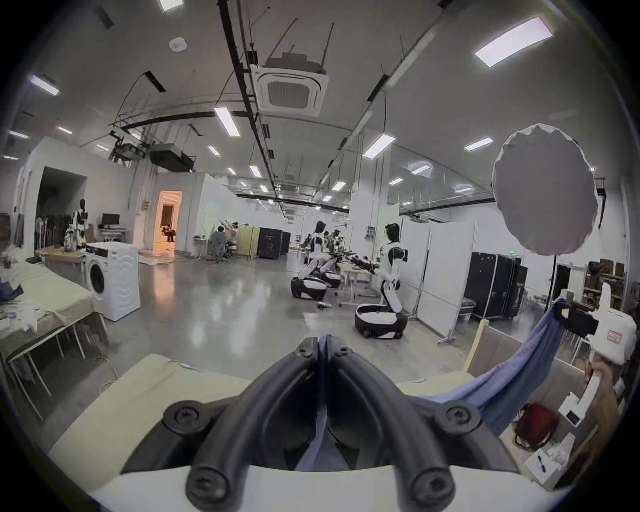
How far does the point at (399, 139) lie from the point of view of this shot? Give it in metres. 5.361 m
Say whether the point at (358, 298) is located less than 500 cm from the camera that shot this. yes
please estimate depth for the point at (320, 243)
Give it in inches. 140.4 in
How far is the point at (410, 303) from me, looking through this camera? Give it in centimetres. 334.0 cm
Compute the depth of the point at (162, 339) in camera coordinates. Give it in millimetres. 1418 mm
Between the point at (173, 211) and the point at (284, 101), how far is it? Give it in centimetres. 597.8 cm
